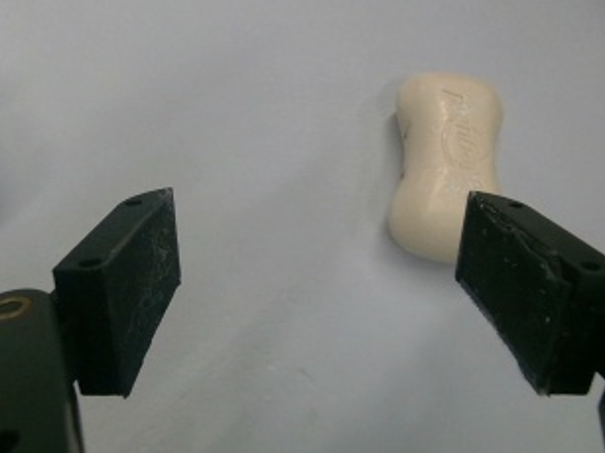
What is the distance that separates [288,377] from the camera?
0.570ft

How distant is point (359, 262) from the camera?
0.638 ft

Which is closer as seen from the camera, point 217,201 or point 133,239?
point 133,239

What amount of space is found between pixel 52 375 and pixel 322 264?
0.142 meters

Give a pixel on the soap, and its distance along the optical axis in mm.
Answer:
[448,160], 182 mm

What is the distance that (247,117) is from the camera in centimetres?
21.5

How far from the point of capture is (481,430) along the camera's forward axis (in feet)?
0.571

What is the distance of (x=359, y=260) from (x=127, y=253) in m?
0.130

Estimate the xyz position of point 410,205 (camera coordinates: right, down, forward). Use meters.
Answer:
(0.045, -0.009, 0.180)

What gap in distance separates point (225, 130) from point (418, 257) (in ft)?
0.364

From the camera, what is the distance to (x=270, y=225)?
0.197m

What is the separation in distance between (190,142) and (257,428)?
132mm

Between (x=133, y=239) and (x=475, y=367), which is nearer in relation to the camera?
(x=133, y=239)

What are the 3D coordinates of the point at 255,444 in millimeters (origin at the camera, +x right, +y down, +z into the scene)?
(-18, 84, 164)

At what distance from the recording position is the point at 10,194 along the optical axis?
18.9 cm

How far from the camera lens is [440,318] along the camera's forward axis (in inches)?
7.44

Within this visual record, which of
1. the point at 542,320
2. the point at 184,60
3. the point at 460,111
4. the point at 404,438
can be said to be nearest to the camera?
the point at 542,320

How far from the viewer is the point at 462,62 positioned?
9.46 inches
